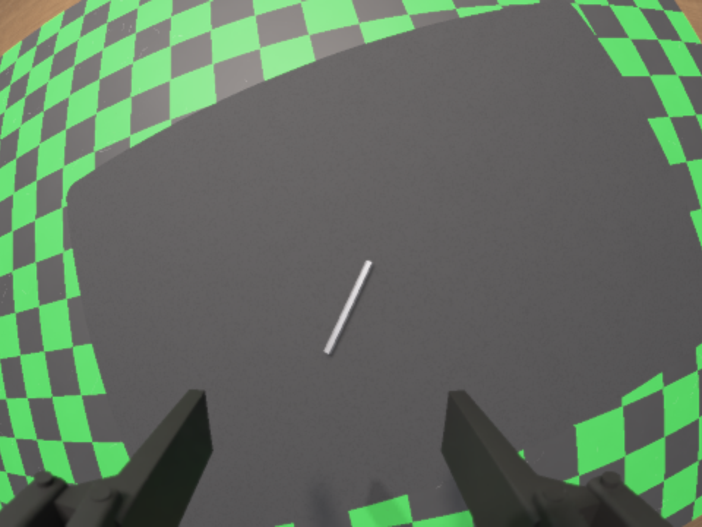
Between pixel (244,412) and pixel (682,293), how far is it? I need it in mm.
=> 323
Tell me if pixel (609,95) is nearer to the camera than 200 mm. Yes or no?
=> no
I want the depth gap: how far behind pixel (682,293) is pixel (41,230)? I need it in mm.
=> 53
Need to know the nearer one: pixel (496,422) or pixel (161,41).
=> pixel (496,422)
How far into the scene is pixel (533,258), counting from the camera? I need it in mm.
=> 229
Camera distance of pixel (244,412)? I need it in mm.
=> 233
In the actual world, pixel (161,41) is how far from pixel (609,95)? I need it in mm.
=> 376
